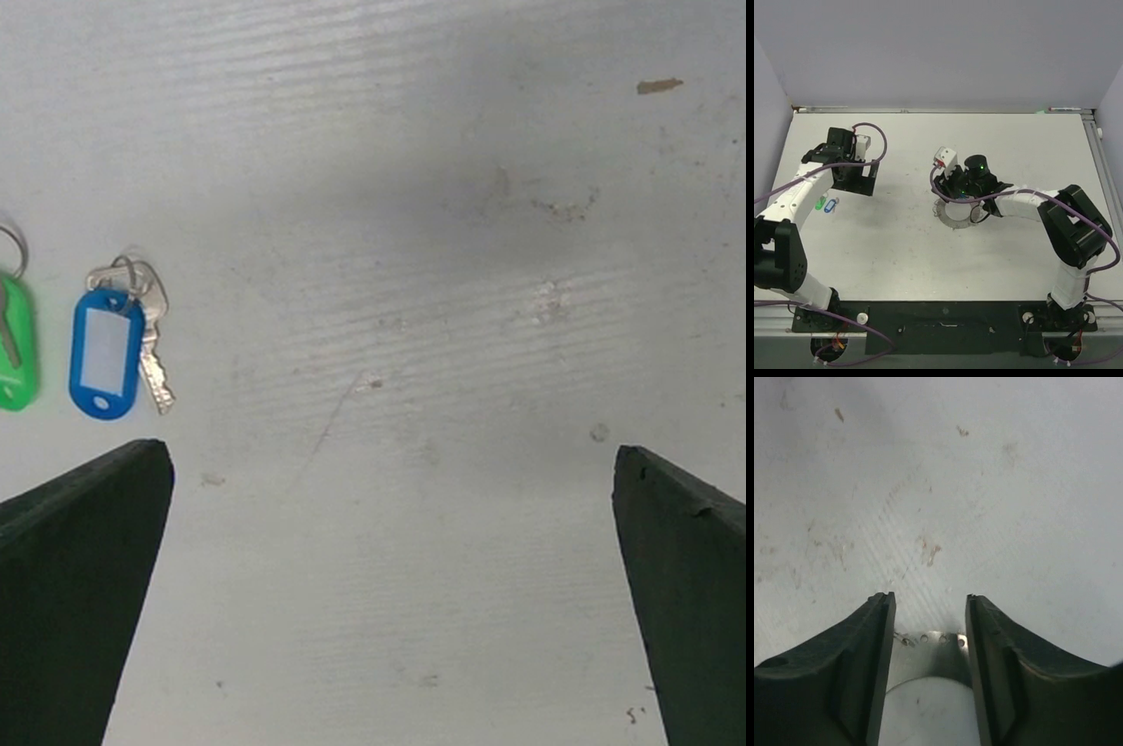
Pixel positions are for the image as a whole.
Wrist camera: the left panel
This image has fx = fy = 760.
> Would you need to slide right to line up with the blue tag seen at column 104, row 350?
No.
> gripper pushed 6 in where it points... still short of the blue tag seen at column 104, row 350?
No.
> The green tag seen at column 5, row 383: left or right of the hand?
left
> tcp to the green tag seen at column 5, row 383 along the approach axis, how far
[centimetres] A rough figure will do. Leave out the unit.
8
